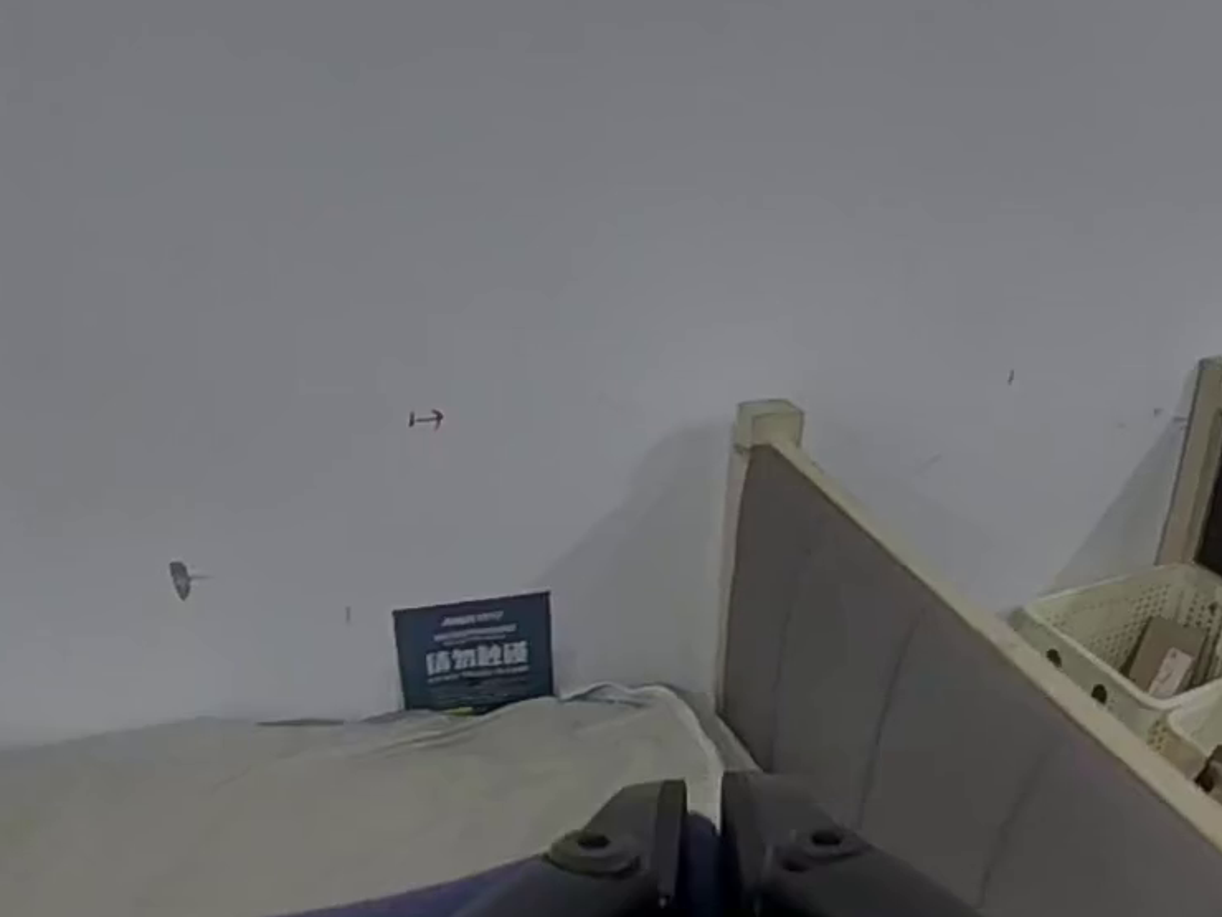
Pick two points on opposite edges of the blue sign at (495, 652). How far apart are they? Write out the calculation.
Physical span ≈ 17.4 cm
Edges: (398, 665), (551, 646)
Span in pixels = √((551 − 398)² + (665 − 646)²) = 154 px
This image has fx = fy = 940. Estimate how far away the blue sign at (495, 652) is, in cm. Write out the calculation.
Depth = focal length × physical span ÷ span in pixels = 940 × 17.4 ÷ 154 = 106.2 cm
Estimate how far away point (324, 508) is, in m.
0.885
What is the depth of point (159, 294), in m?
0.760
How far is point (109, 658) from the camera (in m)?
0.827
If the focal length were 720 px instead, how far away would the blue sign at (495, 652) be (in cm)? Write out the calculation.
Depth = focal length × physical span ÷ span in pixels = 720 × 17.4 ÷ 154 = 81.4 cm
